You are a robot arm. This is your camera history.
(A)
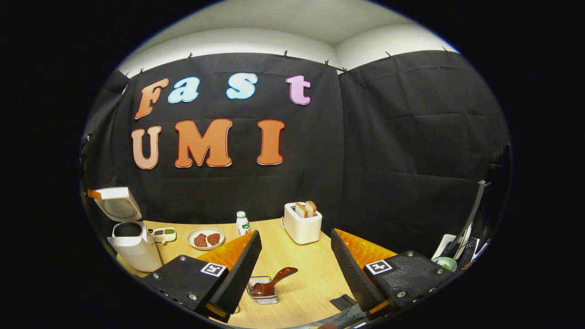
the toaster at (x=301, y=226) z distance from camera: 51.8 centimetres
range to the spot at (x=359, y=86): 88.2 centimetres
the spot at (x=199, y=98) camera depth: 65.7 centimetres
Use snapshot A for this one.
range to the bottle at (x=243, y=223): 51.0 centimetres
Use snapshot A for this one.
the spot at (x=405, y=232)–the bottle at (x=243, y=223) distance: 83.0 centimetres
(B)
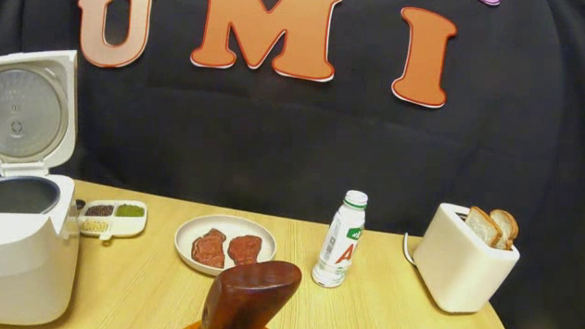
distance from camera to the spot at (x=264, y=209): 83.6 centimetres
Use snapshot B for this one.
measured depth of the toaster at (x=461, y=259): 42.7 centimetres
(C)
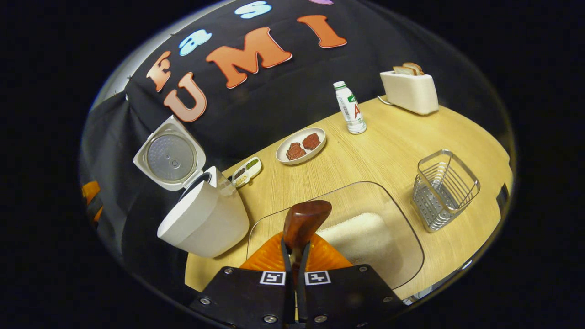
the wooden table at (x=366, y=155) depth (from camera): 33.6 centimetres
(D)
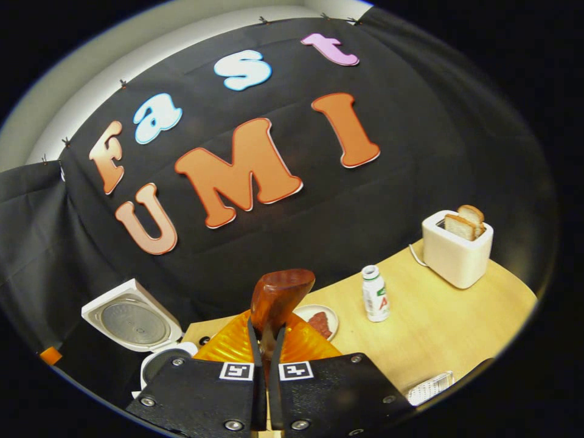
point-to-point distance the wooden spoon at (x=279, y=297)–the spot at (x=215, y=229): 62.9 centimetres
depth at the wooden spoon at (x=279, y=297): 9.3 centimetres
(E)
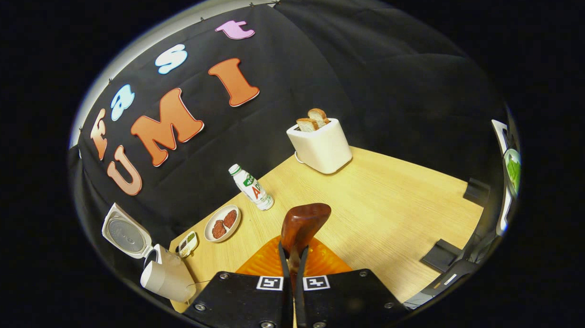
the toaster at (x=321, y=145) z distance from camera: 38.5 centimetres
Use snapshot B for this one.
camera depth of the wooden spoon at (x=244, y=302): 8.8 centimetres
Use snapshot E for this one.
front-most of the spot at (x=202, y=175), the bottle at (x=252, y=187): the bottle at (x=252, y=187)
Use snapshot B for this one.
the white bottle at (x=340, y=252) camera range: 45.9 centimetres
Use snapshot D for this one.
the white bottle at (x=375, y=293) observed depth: 36.9 centimetres
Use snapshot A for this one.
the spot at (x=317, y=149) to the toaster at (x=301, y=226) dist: 64.5 centimetres
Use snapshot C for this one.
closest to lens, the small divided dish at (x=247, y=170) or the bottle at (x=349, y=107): the bottle
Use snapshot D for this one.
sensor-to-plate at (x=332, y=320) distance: 47.3 centimetres
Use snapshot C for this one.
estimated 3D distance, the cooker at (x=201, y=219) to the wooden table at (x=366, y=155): 40.6 centimetres
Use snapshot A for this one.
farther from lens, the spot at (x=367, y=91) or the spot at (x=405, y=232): the spot at (x=367, y=91)
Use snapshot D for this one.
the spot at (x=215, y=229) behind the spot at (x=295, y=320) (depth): 54.7 centimetres
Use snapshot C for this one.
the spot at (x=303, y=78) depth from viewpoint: 58.7 centimetres
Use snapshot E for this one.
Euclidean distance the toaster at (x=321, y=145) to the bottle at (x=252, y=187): 23.7 centimetres
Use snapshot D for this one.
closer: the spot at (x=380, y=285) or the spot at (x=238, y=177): the spot at (x=380, y=285)
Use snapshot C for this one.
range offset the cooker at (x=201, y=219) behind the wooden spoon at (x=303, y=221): 13.4 centimetres
